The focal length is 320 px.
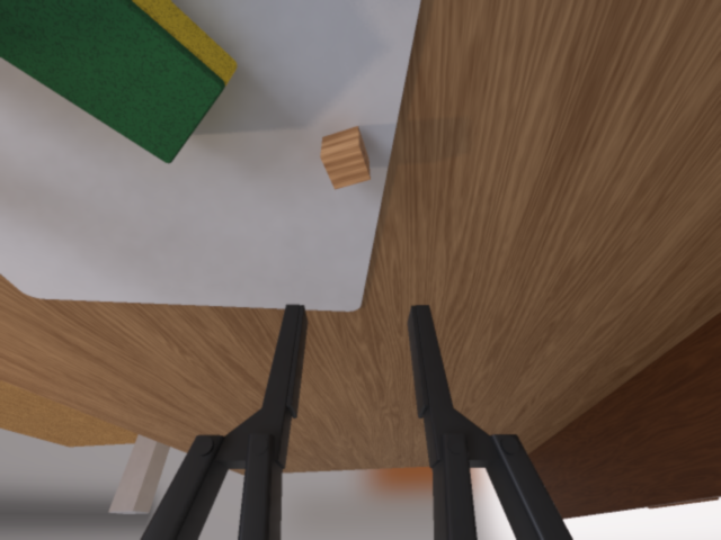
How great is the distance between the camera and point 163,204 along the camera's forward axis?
254 mm

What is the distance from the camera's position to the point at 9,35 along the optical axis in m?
0.141

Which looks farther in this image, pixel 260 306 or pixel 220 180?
pixel 260 306

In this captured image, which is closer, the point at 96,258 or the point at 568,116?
the point at 568,116

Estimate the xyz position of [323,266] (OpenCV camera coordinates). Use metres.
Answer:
(-0.036, -0.004, 0.314)

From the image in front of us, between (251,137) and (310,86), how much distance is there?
0.173 feet

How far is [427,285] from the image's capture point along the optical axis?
13.64 inches

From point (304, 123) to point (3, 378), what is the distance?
66.1 cm

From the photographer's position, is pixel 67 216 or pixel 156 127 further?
pixel 67 216

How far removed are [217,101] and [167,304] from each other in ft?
0.835

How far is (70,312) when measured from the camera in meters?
0.371

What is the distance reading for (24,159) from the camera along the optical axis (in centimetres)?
22.2

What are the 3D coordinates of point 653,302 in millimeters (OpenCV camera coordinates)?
(346, 38, 381)

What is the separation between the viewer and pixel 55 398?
58.1 centimetres

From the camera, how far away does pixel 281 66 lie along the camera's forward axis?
0.183m

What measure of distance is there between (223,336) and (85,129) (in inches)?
10.99

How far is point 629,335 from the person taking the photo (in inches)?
17.50
